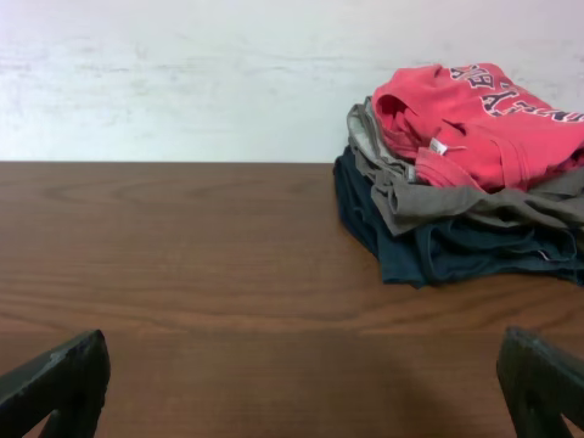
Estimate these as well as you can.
What's the camera's distance to the white wall @ column 158, row 73, in millimetres? Use a full sentence.
From the viewpoint of this photo, the white wall @ column 158, row 73 is 556 mm away.
Which one is farther, camera-wise: the spot at column 472, row 250 or the spot at column 549, row 406? Use a full sentence.
Of the spot at column 472, row 250 and the spot at column 549, row 406, the one farther from the camera is the spot at column 472, row 250.
Checking: how far is the spot at column 507, row 353 from my camera right now, in millimetres? Use a full sentence.
The camera sees the spot at column 507, row 353 at a depth of 92 mm.
the depth at the spot at column 196, row 330, in millimetres? Use a full sentence.
In this image, the depth of the spot at column 196, row 330 is roughly 325 mm.
Quick one: the spot at column 263, row 93 or the spot at column 535, row 113, which is farther out from the camera? Use a full sentence.
From the camera's viewpoint, the farther of the spot at column 535, row 113 and the spot at column 263, row 93 is the spot at column 263, row 93.
camera to the spot at column 392, row 141 distance pls
Use millimetres. Use a full sentence.
The distance between the lens and the spot at column 392, row 141 is 428 mm.
